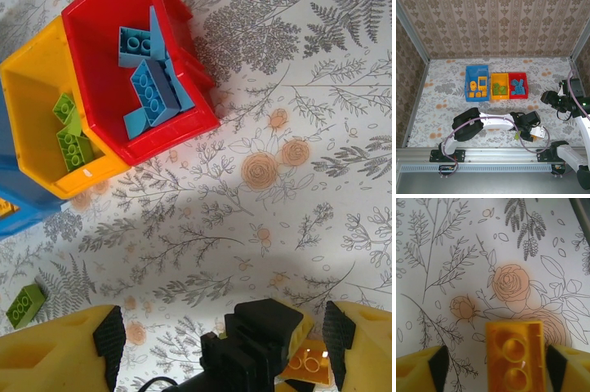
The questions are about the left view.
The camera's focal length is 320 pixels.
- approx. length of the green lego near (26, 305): 74 mm
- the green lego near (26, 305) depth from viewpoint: 460 mm
